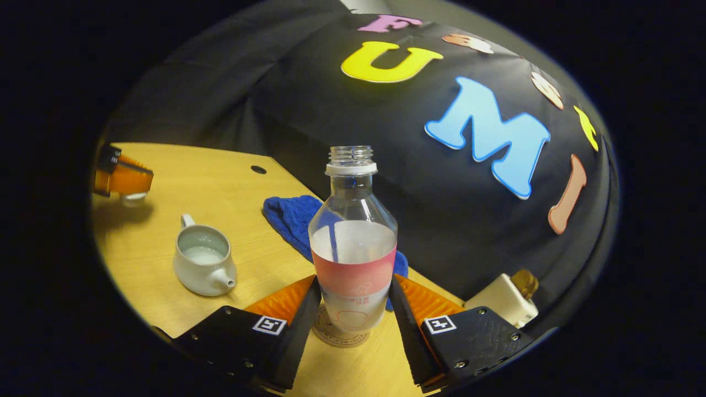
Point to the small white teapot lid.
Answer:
(132, 196)

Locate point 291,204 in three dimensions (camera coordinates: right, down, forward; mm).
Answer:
(-138, 5, 367)

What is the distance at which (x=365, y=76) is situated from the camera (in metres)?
0.449

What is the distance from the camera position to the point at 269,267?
224 mm

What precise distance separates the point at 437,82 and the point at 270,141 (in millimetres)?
691

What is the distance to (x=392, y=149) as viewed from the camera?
0.464 metres

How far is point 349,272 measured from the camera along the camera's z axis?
96mm

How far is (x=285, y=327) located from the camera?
6.2cm

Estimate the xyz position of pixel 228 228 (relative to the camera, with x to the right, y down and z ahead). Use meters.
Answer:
(-0.217, 0.050, 0.244)

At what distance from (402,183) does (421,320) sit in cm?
42.2

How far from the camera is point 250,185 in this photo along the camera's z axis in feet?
1.400

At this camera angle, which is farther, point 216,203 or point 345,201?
point 216,203

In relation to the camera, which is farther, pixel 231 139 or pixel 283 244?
pixel 231 139

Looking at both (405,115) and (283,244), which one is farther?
(405,115)

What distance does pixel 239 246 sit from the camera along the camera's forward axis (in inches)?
8.87

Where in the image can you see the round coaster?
(337,332)

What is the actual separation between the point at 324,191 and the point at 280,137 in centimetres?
33.3

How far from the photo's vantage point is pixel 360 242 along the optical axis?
0.094 metres

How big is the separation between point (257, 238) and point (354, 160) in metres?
0.259

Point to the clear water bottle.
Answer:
(353,248)
